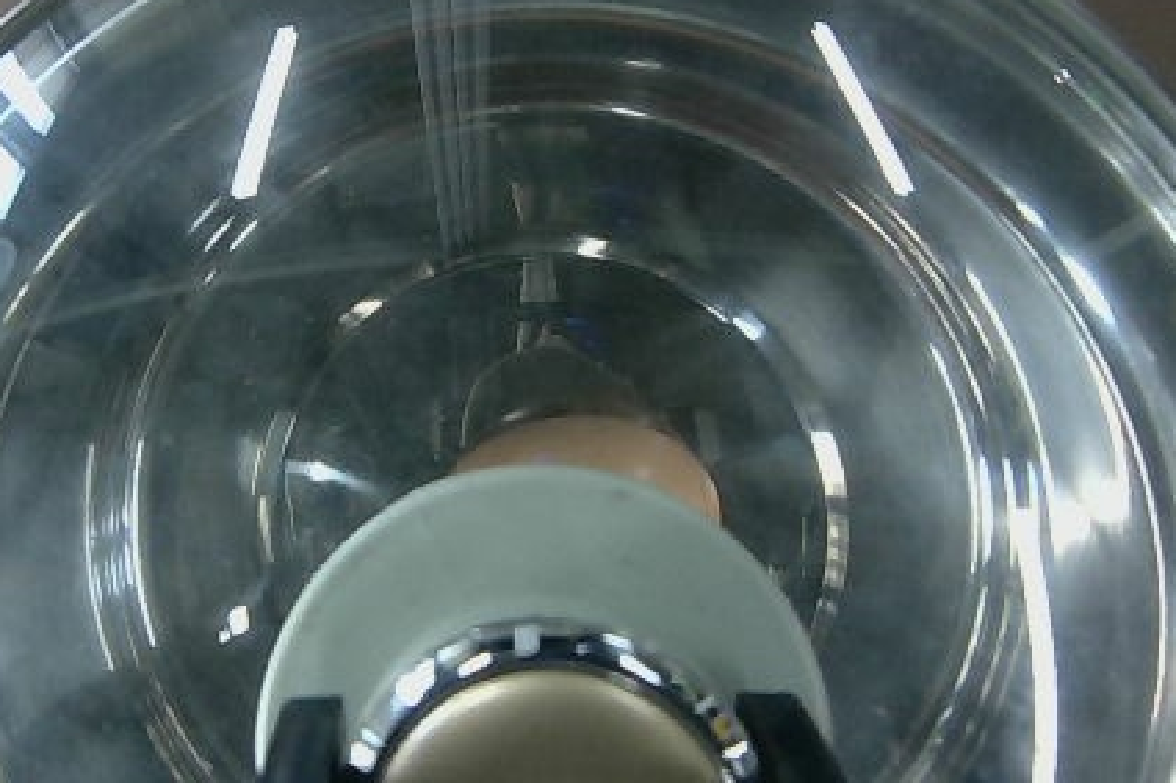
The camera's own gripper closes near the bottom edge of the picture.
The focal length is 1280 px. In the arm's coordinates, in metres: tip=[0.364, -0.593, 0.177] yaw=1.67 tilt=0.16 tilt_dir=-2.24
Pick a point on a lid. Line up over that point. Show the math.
Lid: pixel (394, 117)
Where the gripper would land: (538, 768)
Gap right in the picture ≈ -0.030 m
Gap up in the picture ≈ 0.094 m
Picture right, in the arm's axes = (cos(yaw), sin(yaw)) = (cos(1.67), sin(1.67)) = (-0.099, 0.995)
Picture up, in the arm's axes = (-sin(yaw), cos(yaw)) = (-0.995, -0.099)
Move = gap right × picture right + gap up × picture up = -0.030 × (-0.099, 0.995) + 0.094 × (-0.995, -0.099) = (-0.091, -0.039) m
New position = tip + move = (0.364, -0.593) + (-0.091, -0.039) = (0.273, -0.632) m
Length of the move = √((-0.091)² + (-0.039)²) = 0.099 m
Lined up to begin with (within 0.02 m)? 0.099 ≥ 0.02, so no
